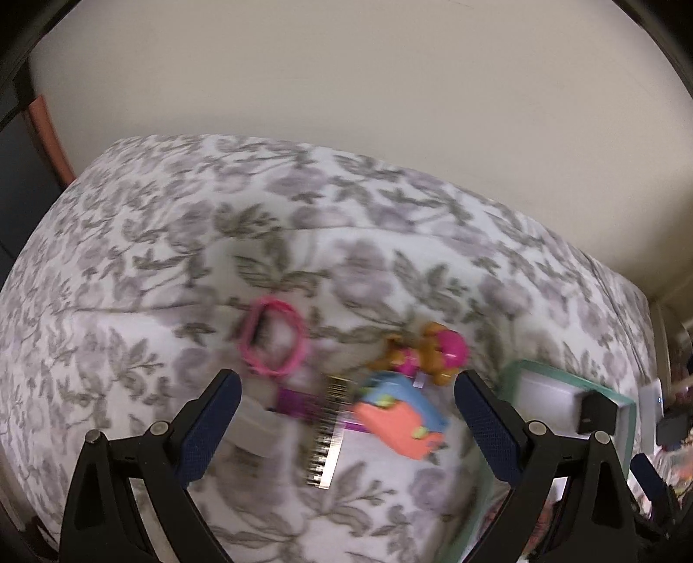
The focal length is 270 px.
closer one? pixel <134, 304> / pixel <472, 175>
pixel <134, 304>
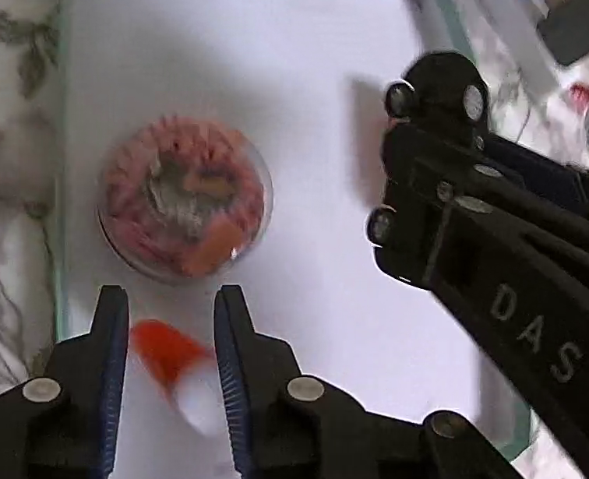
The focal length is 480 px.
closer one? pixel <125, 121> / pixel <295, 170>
pixel <125, 121>
